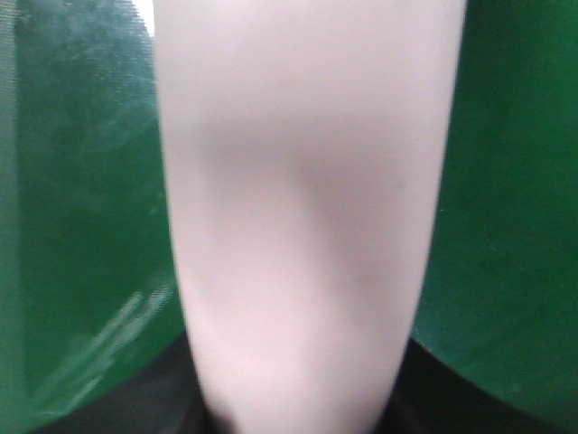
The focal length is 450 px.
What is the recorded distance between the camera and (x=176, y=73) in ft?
0.223

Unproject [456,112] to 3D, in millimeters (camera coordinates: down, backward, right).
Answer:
(-32, -162, 61)

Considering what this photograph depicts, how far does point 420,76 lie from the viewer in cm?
6.7

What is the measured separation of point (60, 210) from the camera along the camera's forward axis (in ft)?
0.597

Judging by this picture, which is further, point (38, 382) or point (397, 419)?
point (38, 382)

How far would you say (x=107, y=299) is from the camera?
193 millimetres

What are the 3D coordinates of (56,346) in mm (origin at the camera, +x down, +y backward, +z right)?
(65, -201, -104)

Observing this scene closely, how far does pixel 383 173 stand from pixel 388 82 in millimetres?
13

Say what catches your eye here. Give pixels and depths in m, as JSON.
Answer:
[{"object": "handle", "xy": [298, 218], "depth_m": 0.067}]

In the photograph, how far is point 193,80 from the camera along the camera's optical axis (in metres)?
0.066

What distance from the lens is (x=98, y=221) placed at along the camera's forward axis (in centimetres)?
18.3

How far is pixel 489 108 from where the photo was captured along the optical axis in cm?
16.1

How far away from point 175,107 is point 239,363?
45 millimetres

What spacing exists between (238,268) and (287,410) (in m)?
0.027

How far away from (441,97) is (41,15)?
0.495ft

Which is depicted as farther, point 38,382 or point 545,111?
point 38,382

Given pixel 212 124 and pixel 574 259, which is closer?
pixel 212 124

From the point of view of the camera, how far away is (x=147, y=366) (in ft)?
0.278
